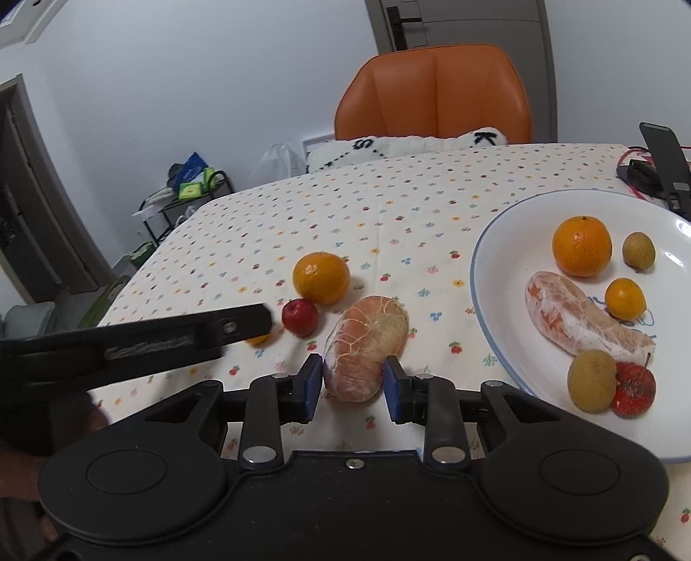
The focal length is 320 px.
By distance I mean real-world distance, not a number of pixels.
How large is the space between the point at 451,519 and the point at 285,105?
174.6 centimetres

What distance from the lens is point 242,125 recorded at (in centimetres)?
152.6

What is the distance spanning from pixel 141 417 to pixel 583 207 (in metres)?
0.27

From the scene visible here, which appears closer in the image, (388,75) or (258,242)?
(258,242)

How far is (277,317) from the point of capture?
0.748 feet

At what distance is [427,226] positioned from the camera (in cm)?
27.2

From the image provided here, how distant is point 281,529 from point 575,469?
54 millimetres

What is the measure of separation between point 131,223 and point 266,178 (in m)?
1.39

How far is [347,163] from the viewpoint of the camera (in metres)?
0.68

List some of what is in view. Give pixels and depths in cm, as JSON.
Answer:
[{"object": "glossy white plate", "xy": [488, 276], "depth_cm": 16.2}, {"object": "dotted tablecloth", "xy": [389, 207], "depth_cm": 31.5}]

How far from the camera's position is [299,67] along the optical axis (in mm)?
1313

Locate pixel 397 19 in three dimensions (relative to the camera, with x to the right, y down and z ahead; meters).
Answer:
(0.195, -1.228, 1.102)

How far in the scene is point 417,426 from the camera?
0.14 meters

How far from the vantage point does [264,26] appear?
1159 millimetres

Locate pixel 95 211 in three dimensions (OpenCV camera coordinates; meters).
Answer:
(-2.109, -0.597, 1.934)

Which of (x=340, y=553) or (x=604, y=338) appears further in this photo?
(x=604, y=338)

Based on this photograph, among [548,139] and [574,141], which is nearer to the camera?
[574,141]

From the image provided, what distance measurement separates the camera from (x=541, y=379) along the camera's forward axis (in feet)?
0.40
